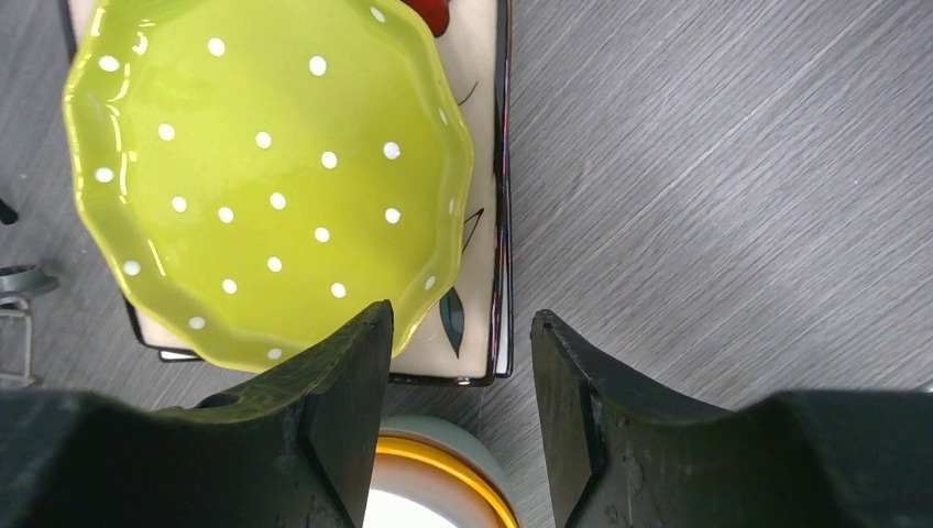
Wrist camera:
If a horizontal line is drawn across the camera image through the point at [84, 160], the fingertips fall below it.
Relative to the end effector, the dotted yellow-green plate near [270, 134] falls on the left.
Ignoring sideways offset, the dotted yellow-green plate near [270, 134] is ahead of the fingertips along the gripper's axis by 10.2 cm.
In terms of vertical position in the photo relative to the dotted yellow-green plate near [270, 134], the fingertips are further down.
